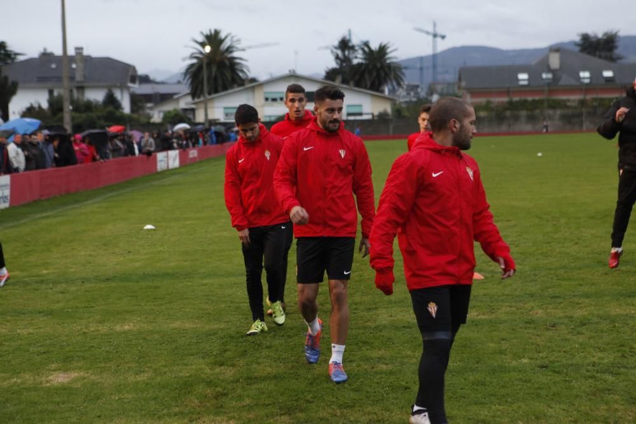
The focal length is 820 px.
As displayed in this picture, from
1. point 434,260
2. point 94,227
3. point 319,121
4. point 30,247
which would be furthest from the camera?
point 94,227

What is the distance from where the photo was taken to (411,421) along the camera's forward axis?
15.3 feet

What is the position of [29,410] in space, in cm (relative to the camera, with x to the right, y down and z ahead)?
(-186, 129, 527)

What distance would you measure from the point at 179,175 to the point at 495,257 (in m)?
28.8

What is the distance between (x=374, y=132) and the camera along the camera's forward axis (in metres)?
79.8

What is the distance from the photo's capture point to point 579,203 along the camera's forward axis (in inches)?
648

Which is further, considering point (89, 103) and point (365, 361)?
point (89, 103)

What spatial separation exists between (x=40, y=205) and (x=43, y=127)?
301 inches

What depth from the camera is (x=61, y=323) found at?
25.4 feet

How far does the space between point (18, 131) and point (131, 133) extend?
12.7 metres

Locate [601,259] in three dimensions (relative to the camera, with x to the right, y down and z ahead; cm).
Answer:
(354, 59, 1019)

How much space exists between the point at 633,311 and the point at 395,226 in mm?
3786

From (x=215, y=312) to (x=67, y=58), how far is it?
21974 millimetres

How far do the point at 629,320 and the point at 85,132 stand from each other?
82.3 ft

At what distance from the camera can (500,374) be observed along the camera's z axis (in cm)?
569

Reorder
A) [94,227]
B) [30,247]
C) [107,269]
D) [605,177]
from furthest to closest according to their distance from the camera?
1. [605,177]
2. [94,227]
3. [30,247]
4. [107,269]

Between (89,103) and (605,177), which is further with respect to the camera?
(89,103)

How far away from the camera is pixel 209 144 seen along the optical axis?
56.8 metres

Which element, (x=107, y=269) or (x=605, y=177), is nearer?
(x=107, y=269)

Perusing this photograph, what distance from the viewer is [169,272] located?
10.4 m

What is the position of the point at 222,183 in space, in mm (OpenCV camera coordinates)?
(-3094, -931, 26562)

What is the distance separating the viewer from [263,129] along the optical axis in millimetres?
7371

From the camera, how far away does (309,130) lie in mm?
5988
